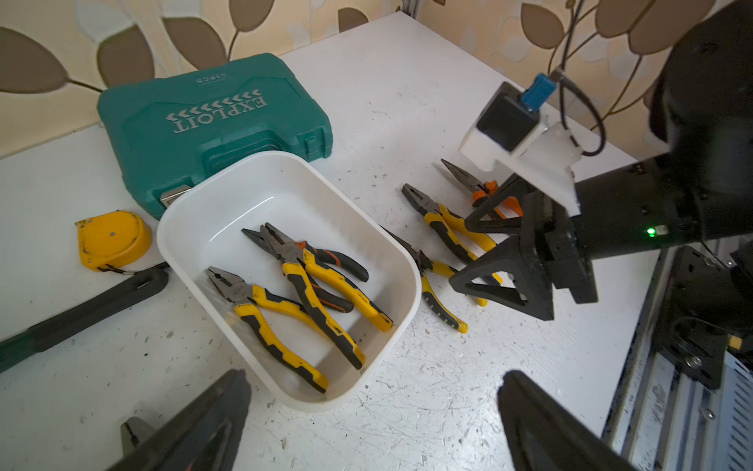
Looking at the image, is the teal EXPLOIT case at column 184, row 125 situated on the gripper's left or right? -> Left
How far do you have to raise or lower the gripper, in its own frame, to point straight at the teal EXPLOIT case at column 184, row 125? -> 5.4 centimetres up
